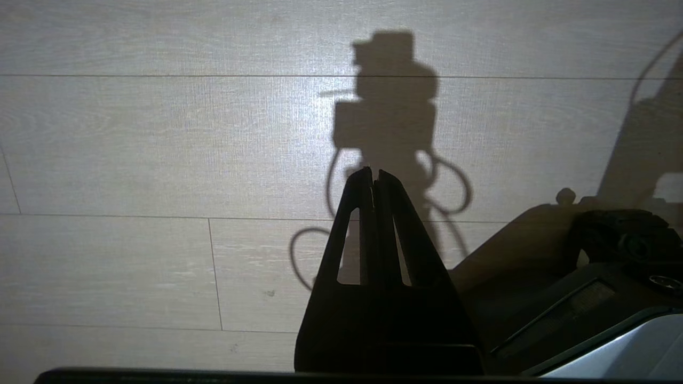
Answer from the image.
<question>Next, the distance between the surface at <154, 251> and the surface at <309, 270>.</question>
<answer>around 10 inches</answer>
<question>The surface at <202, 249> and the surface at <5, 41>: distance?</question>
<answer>around 14 inches</answer>
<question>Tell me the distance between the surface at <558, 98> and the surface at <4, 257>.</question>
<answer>around 34 inches</answer>
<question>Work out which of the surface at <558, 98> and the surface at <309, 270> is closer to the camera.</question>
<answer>the surface at <558, 98></answer>
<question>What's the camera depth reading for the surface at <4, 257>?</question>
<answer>around 21 inches</answer>
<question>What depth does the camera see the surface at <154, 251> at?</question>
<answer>around 21 inches</answer>
